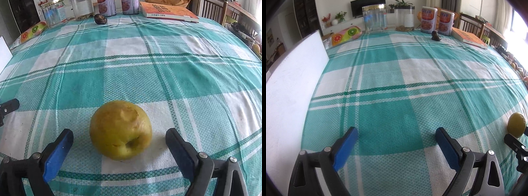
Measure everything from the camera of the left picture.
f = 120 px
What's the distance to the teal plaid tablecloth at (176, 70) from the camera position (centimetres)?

16.9

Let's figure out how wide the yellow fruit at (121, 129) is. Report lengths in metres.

0.046

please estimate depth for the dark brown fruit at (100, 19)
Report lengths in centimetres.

30.6

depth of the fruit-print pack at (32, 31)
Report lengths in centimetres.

36.4

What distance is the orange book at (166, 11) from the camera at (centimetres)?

32.4

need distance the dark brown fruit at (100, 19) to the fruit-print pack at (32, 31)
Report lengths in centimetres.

31.5

